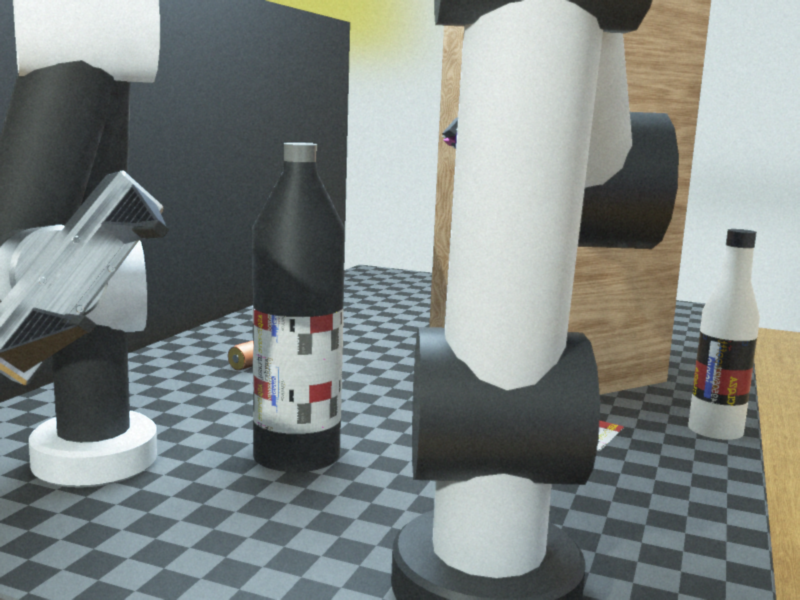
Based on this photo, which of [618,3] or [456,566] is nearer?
[618,3]

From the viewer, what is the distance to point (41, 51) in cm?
58.1

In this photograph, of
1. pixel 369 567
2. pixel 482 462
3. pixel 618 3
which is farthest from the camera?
pixel 369 567

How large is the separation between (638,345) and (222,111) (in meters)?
0.764

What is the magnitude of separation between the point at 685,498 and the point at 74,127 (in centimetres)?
62.1

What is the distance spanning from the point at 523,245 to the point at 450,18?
0.139 metres

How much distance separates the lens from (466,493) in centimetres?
56.4

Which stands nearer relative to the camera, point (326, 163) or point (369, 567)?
point (369, 567)

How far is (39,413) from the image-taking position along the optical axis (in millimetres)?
924

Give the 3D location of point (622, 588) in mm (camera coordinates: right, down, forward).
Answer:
(168, 218, 627)

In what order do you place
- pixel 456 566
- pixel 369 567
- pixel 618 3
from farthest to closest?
pixel 369 567 > pixel 456 566 > pixel 618 3

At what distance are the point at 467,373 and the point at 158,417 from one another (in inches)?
19.86

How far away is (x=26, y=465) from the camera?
0.794 m

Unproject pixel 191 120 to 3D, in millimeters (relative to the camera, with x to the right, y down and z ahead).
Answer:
(-325, -280, 1291)

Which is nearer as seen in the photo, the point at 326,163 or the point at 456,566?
the point at 456,566

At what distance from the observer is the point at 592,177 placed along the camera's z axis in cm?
59.6

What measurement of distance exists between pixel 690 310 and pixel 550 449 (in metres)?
1.100

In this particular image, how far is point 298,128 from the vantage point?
1613 millimetres

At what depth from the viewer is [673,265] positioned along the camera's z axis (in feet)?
3.539

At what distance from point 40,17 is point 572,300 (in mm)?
655

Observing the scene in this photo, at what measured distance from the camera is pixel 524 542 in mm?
570

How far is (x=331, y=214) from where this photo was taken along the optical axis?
0.772m

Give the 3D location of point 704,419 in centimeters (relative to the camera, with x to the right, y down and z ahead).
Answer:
(34.3, 13.4, 93.2)
